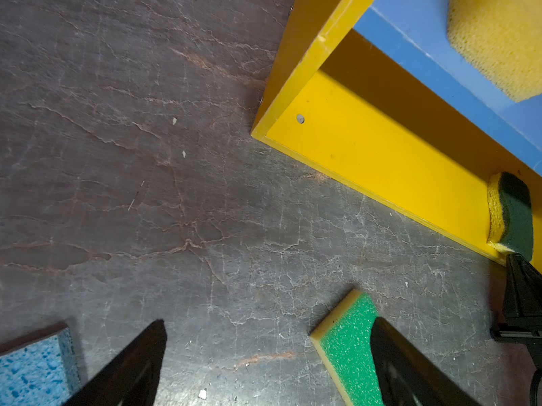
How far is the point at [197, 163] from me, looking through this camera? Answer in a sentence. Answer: The camera depth at the point at [197, 163] is 8.0 inches.
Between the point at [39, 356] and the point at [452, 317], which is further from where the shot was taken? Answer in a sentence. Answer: Seen from the camera, of the point at [452, 317] and the point at [39, 356] the further one is the point at [452, 317].
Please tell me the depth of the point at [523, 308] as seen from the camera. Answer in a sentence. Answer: Seen from the camera, the point at [523, 308] lies at a depth of 11.4 inches.
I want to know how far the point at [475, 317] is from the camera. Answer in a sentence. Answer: Seen from the camera, the point at [475, 317] lies at a depth of 12.5 inches.
